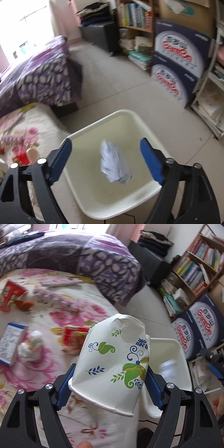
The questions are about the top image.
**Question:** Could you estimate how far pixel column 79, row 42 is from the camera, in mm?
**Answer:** 1879 mm.

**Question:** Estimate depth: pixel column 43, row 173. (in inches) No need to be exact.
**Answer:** 2 in.

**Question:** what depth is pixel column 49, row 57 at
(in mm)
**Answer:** 453 mm.

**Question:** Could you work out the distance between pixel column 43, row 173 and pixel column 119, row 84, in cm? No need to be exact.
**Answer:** 78 cm.

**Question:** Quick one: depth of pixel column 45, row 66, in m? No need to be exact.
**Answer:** 0.39 m.

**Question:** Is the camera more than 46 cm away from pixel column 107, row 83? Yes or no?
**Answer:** Yes.

